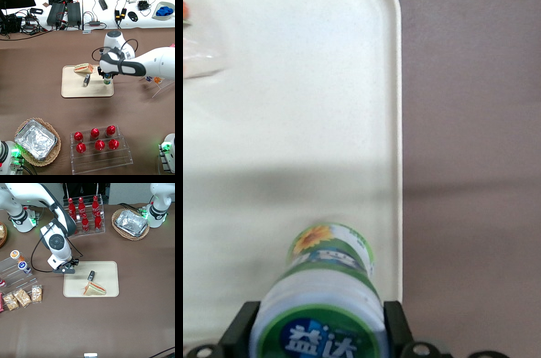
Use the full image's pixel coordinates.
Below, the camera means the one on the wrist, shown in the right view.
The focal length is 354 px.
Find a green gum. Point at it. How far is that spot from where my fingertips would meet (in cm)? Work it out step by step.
Where the fingertips would meet: pixel (325, 315), depth ≈ 15.5 cm
Green gum: pixel (321, 343), depth ≈ 12.7 cm
Ahead = object depth − fingertip depth = 12.7 − 15.5 = -2.8 cm
Right of the fingertips ≈ 0.0 cm
Down from the fingertips ≈ 0.1 cm
Total distance = √(ahead² + right² + down²) = √((-2.8)² + 0.0² + 0.1²) = 2.8 cm
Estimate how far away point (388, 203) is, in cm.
26.4
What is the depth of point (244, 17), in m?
0.233
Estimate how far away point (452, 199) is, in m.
0.268
